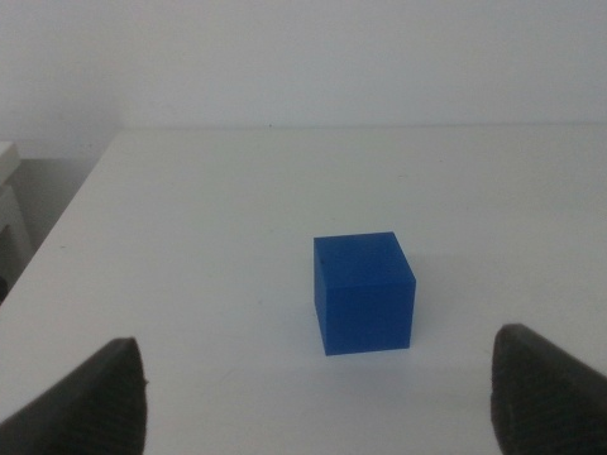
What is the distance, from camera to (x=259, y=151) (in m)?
0.60

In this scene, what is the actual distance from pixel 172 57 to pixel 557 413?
57.8 centimetres

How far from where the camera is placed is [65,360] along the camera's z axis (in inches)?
13.35

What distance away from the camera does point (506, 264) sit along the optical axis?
1.351ft

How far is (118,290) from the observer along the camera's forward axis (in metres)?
0.40

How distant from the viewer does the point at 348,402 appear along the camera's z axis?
30.7cm

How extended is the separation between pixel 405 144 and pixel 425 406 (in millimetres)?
350

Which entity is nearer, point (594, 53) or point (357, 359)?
point (357, 359)

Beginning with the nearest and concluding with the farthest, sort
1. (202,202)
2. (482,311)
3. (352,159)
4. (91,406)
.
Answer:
(91,406)
(482,311)
(202,202)
(352,159)

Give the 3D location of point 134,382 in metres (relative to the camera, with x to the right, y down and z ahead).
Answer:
(-0.033, 0.030, 0.113)

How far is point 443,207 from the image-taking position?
483mm

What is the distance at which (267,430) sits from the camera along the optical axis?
29.3cm

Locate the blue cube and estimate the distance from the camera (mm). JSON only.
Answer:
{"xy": [363, 292], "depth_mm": 309}

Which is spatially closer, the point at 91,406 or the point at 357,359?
the point at 91,406

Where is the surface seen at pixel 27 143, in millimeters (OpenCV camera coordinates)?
(-314, -96, 655)

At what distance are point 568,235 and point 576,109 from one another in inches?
9.68

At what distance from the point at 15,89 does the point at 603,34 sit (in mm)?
618

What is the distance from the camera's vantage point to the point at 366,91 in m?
0.62
